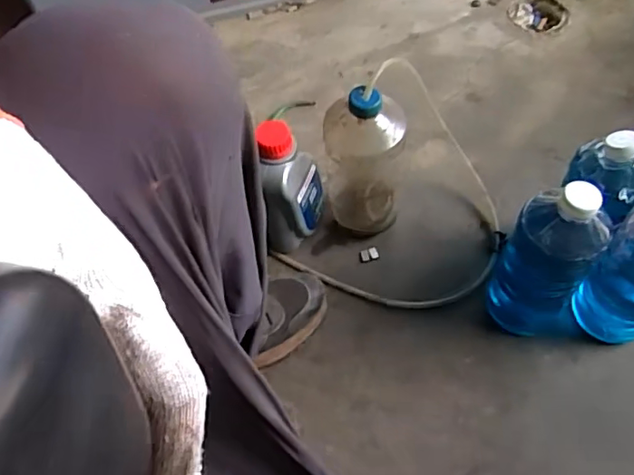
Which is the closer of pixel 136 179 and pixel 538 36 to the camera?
pixel 136 179

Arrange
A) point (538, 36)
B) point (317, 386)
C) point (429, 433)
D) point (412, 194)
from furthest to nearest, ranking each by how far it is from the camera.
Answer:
point (538, 36) → point (412, 194) → point (317, 386) → point (429, 433)

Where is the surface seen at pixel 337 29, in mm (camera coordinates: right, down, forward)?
(42, -416, 1123)

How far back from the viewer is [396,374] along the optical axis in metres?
0.745

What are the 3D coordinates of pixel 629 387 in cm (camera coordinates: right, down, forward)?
(41.0, 19.7, 71.1)

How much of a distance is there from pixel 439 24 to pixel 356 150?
1.795 feet

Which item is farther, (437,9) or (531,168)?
(437,9)

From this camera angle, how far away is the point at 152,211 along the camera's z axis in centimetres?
29.1

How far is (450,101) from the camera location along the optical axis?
3.205 ft

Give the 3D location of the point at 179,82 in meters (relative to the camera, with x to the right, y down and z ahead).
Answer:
(-0.069, -0.078, 0.288)

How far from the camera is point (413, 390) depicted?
729 millimetres

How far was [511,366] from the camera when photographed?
0.735 m

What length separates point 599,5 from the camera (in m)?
1.081

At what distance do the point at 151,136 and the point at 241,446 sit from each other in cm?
24.9

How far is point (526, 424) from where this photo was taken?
27.43 inches

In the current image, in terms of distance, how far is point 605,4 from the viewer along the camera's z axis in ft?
3.554

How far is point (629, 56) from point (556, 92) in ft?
0.571

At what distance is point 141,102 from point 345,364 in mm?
560

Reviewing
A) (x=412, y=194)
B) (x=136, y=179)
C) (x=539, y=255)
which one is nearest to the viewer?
(x=136, y=179)

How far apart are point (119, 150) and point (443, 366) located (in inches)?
22.76

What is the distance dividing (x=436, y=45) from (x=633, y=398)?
0.705m

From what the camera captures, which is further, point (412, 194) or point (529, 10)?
point (529, 10)

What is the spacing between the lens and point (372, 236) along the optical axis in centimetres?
84.6
